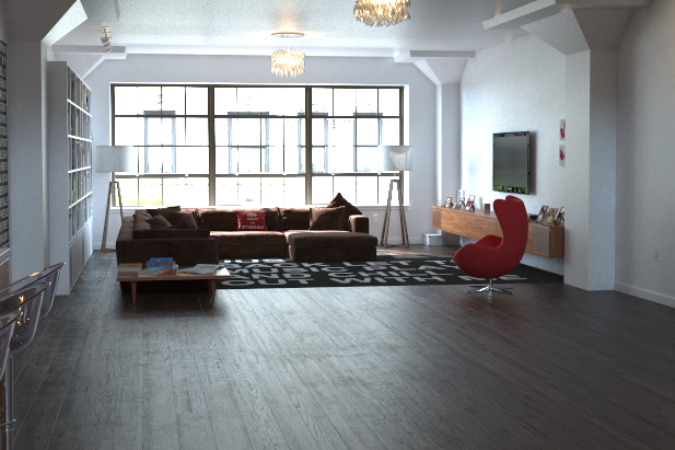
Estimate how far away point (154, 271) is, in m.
9.67
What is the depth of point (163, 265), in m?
10.07
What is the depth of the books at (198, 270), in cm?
974.0
